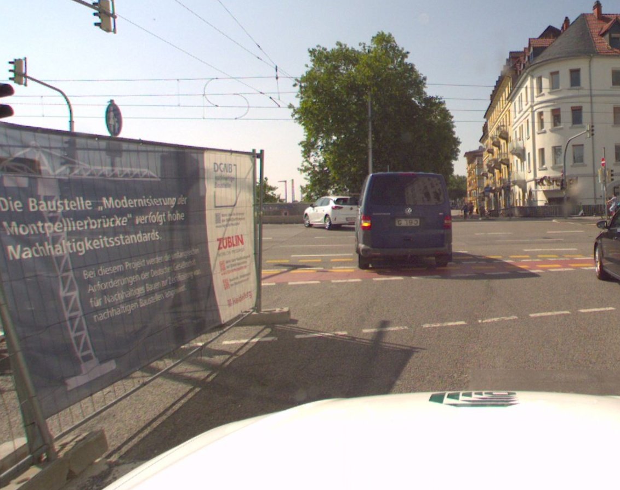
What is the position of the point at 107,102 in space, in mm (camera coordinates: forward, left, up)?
(10497, 3367, 2488)

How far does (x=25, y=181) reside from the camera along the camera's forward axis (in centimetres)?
377

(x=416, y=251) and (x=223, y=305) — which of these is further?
(x=416, y=251)

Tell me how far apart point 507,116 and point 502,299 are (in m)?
66.3

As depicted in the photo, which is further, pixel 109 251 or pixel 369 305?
pixel 369 305

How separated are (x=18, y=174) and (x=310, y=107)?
1689 inches

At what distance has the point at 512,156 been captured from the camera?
6206 cm

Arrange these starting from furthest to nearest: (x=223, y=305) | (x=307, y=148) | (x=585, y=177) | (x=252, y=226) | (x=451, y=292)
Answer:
(x=307, y=148), (x=585, y=177), (x=451, y=292), (x=252, y=226), (x=223, y=305)

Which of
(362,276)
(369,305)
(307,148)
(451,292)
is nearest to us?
(369,305)

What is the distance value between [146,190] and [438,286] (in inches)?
199

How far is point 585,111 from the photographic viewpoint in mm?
41655

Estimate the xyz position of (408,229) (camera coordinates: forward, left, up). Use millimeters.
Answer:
(9889, -1841, 260)

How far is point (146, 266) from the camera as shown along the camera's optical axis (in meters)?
4.65

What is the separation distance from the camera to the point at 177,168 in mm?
5305

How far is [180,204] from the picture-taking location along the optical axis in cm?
527

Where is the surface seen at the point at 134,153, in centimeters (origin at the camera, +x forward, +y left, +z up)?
(473, 131, 73)

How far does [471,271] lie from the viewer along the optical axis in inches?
393

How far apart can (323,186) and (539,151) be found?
20286 mm

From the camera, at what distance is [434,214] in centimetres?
984

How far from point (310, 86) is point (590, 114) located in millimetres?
24197

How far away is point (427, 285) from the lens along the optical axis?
8.58 metres

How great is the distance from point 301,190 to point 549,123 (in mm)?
23849

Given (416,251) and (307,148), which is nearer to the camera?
(416,251)
